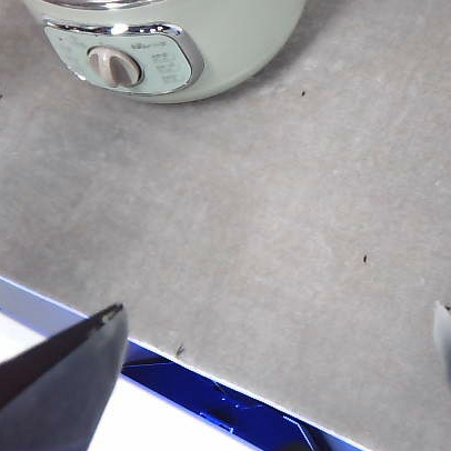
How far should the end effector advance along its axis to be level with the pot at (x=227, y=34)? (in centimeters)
29.4
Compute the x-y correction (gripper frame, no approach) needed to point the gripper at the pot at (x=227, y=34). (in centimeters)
left by 4.8, up by 6.6
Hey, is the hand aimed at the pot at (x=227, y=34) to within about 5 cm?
no
